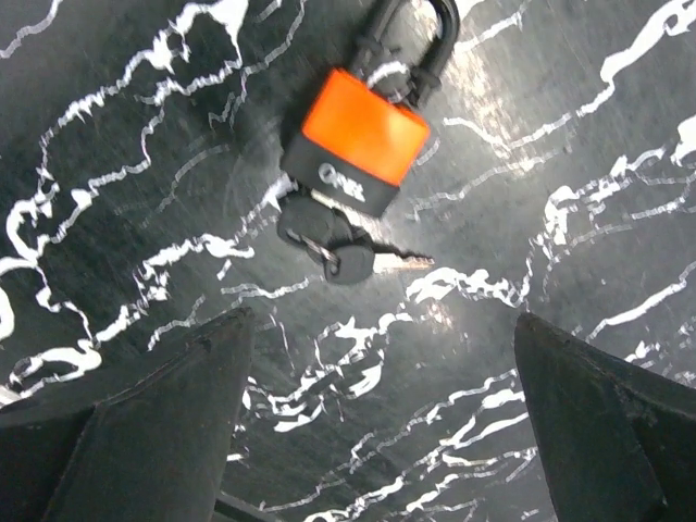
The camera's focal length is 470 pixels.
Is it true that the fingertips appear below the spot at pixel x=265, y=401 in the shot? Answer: No
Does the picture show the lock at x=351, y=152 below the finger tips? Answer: No
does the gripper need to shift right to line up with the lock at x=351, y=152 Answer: No
